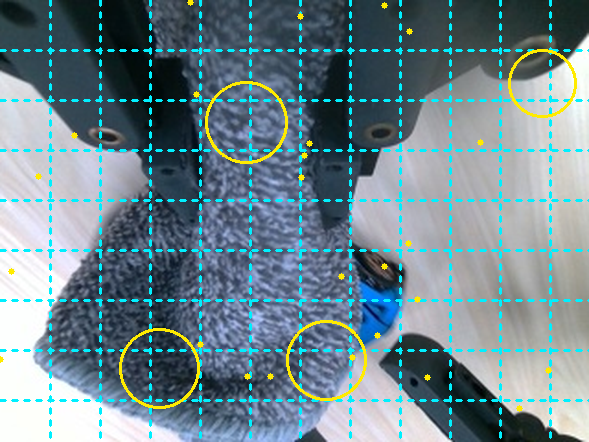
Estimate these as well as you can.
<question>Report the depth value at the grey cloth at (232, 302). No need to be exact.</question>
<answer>approx. 8 cm</answer>
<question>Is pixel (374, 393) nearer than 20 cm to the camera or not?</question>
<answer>no</answer>
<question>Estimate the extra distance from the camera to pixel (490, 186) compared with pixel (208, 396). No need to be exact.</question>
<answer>approx. 11 cm</answer>
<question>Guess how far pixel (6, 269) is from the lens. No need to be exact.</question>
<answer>approx. 21 cm</answer>
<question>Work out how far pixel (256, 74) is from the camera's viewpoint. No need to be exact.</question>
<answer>approx. 7 cm</answer>
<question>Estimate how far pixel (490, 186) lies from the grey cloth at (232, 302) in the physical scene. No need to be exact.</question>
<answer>approx. 16 cm</answer>
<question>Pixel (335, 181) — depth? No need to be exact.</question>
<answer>approx. 8 cm</answer>
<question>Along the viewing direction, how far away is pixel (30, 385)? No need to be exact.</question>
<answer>approx. 25 cm</answer>
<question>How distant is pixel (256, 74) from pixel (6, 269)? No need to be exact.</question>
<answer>approx. 20 cm</answer>
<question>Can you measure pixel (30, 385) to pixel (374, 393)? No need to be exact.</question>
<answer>approx. 22 cm</answer>
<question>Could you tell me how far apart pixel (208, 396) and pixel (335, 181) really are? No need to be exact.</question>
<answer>approx. 5 cm</answer>
